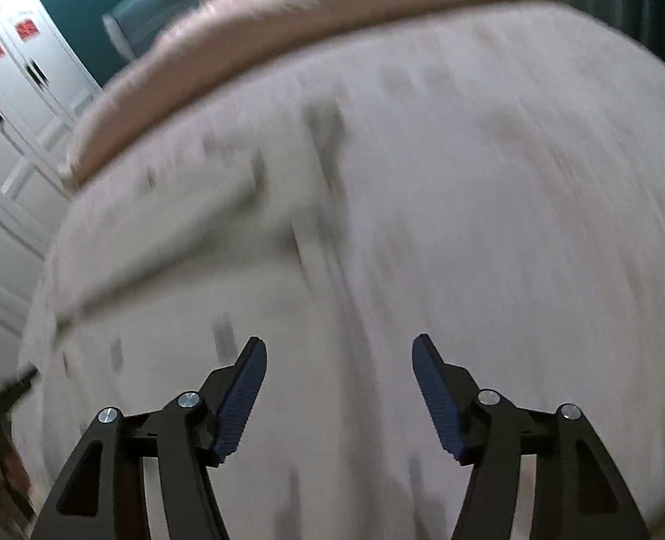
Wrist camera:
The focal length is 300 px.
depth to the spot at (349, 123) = 32 cm
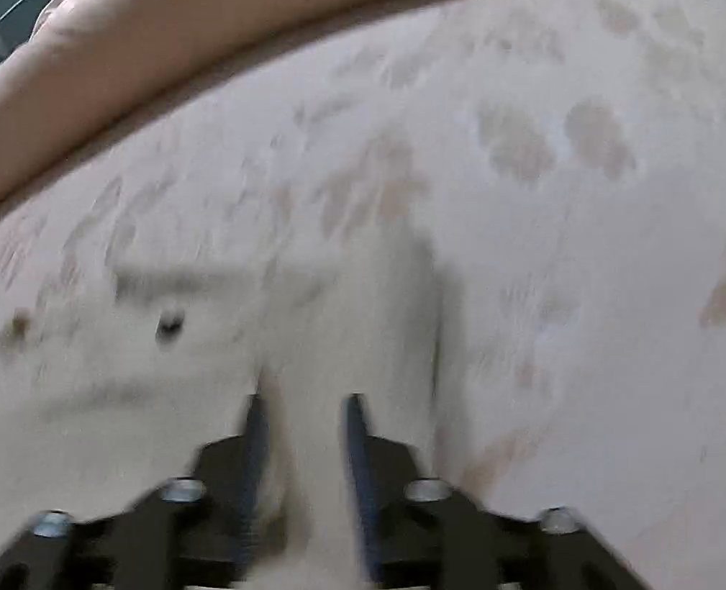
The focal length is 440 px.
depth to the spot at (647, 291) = 18 cm
